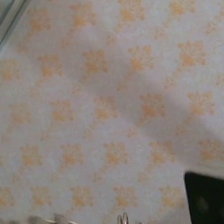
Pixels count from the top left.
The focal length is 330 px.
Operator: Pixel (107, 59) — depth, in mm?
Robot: I'd say 645 millimetres.
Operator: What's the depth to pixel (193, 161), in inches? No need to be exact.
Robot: Around 25 inches.
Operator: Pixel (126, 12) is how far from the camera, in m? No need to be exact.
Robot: Looks like 0.62 metres.
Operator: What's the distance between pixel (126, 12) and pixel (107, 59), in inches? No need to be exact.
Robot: roughly 4 inches
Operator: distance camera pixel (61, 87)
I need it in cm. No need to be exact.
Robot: The camera is 68 centimetres from pixel (61, 87).
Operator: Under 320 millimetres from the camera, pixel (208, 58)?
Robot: No
